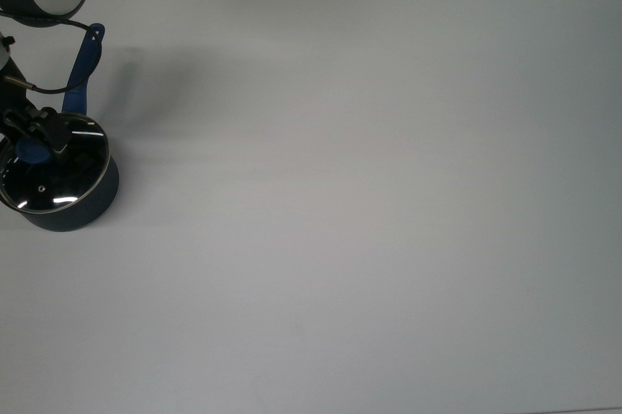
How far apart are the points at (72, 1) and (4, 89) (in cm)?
16.8
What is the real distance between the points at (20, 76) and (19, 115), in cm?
4.9
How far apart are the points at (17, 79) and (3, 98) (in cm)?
2.9
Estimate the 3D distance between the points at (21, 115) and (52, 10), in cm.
19.1
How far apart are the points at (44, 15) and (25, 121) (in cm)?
19.3
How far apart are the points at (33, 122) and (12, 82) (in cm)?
7.1
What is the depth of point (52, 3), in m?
0.56
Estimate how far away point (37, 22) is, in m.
0.57
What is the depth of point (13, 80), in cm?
67.1
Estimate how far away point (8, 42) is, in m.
0.65
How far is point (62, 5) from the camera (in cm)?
56.7
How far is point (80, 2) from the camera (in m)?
0.59
